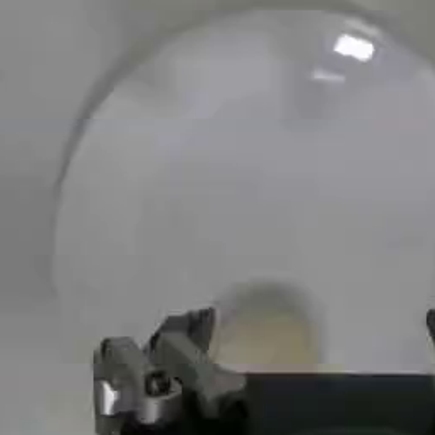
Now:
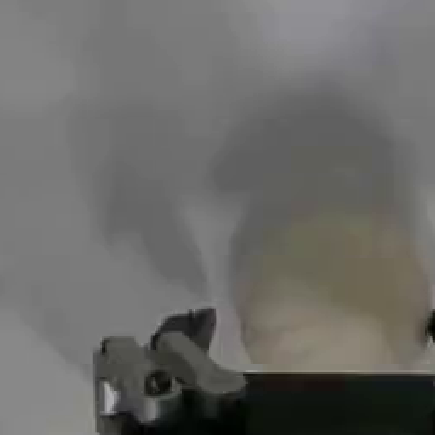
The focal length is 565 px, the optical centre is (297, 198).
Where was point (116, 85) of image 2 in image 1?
[142, 204]
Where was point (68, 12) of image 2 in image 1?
[123, 153]
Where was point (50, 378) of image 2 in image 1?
[52, 389]
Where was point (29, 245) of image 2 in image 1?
[63, 299]
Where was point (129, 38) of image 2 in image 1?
[158, 175]
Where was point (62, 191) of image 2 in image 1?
[92, 266]
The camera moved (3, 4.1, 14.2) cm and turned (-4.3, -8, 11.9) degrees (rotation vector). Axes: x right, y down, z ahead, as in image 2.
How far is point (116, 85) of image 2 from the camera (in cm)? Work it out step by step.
In image 1: (142, 204)
Lens distortion: small
Corrected for the turn = (142, 204) rotated by (4.3, 8, -11.9) degrees = (224, 185)
Disparity in x = 224 − 116 = 108 px
Pixels from centre = 224 − 297 = -73 px
Depth = (focal length × move right − pixels from centre × move ahead) / disparity = (565 × 3 − (-73) × 14.2) / 108 = (1695 − (-1036.6)) / 108 = 2731.6 / 108 = 25.3 cm
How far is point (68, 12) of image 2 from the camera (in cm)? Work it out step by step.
In image 1: (123, 153)
Lens distortion: small
Corrected for the turn = (123, 153) rotated by (4.3, 8, -11.9) degrees = (195, 140)
Disparity in y = 140 − 12 = 128 px
Pixels from centre = 140 − 198 = -58 px
Depth = (focal length × move down − pixels from centre × move ahead) / disparity = (565 × 4.1 − (-58) × 14.2) / 128 = (2316.5 − (-823.6)) / 128 = 3140.1 / 128 = 24.5 cm
